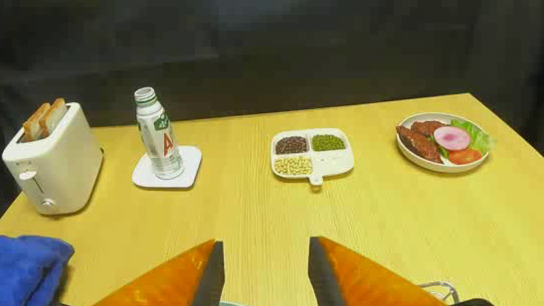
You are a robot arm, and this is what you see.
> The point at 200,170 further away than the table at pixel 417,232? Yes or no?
Yes
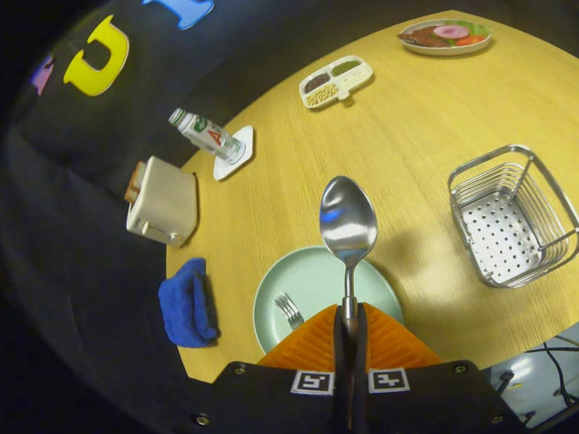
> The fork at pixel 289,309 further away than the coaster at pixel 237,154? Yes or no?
No
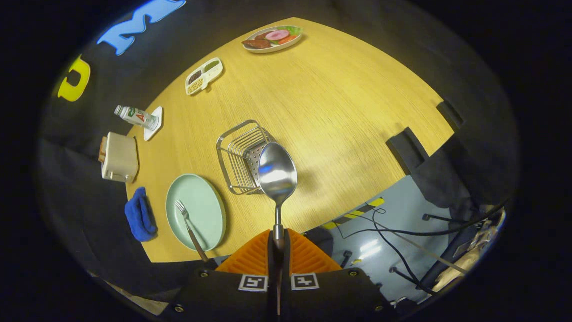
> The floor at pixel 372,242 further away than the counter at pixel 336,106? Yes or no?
Yes
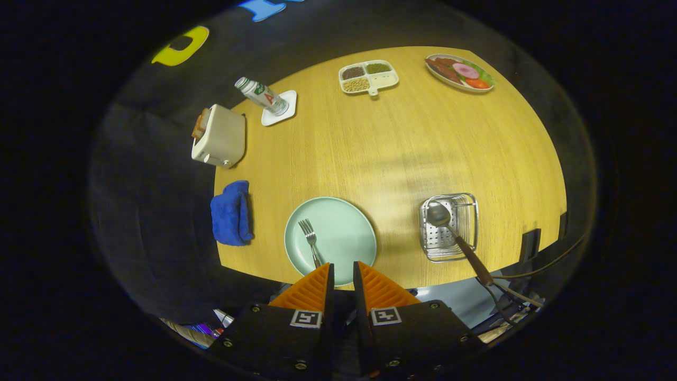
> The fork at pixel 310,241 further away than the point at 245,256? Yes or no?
No
